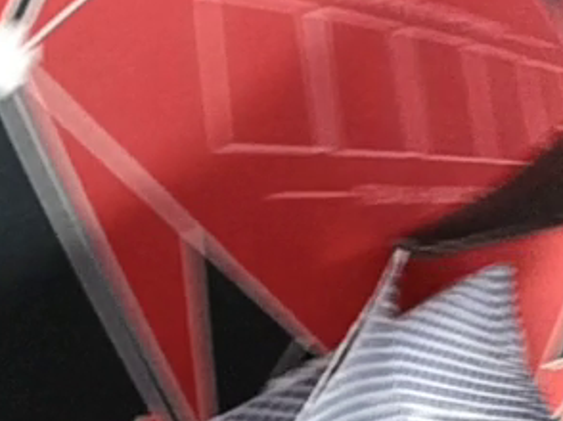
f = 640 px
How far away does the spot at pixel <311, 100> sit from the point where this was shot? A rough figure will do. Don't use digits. one hundred eighty-seven millimetres
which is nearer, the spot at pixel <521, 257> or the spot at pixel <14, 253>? the spot at pixel <14, 253>
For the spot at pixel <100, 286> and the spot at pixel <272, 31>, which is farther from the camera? the spot at pixel <272, 31>
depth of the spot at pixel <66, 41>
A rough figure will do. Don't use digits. one hundred forty-eight millimetres
